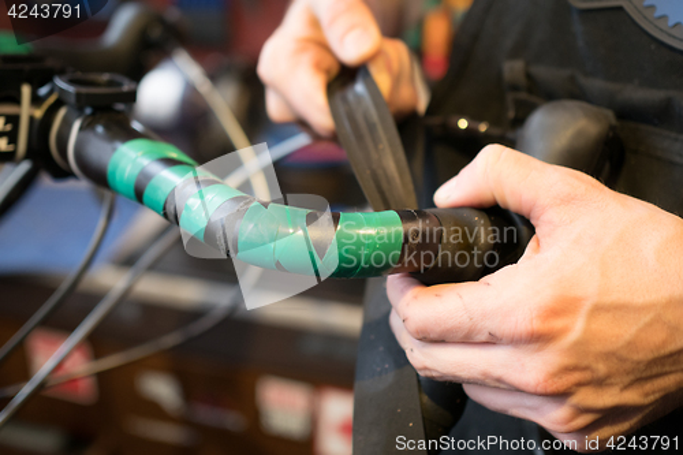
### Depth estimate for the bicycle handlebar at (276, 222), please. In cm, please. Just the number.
28.3

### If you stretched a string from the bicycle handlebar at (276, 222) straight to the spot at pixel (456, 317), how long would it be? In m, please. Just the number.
0.111

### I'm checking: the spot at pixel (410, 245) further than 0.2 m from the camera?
yep

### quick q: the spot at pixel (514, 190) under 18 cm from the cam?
nope

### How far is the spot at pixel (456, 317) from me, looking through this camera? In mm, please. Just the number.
314

